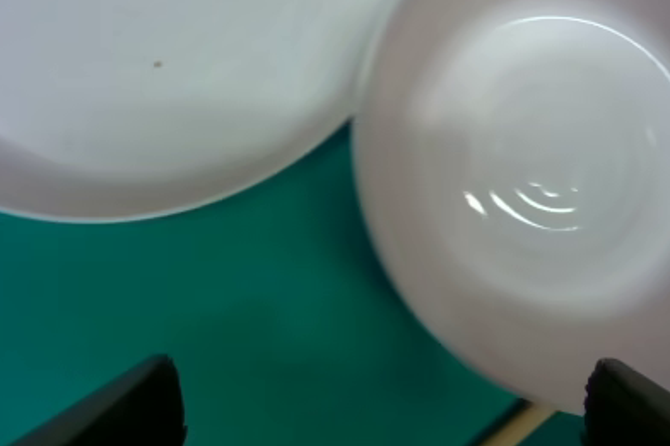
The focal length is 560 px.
[request] The plate at <103, 33> — how much sideways and how much up or down to line up in cm? A rough figure will do. Positive means right and down.
[reply] (-8, -4)
[request] how far do I still have to push forward to be even with the plate at <103, 33>
Use cm. A rough figure will do.
[reply] 10
